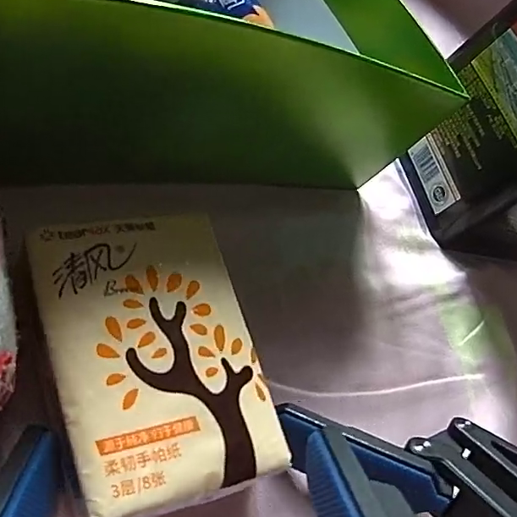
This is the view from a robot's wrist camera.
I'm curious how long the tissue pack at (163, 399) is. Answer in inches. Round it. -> Best guess, 3 in.
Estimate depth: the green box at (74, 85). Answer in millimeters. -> 115 mm or so.
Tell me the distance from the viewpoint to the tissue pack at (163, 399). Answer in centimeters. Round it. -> About 11 cm.
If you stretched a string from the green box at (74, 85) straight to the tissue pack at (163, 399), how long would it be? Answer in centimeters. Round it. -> ~8 cm
